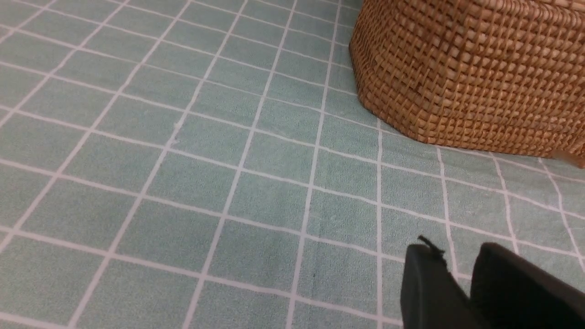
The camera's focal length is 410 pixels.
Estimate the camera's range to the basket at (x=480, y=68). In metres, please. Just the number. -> 0.281
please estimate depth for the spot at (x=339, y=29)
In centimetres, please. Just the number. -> 42.9
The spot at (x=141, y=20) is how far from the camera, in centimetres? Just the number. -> 35.7
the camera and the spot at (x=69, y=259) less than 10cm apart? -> No
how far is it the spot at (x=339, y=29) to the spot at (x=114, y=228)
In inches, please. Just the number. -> 12.2
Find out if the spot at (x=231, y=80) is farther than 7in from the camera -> Yes
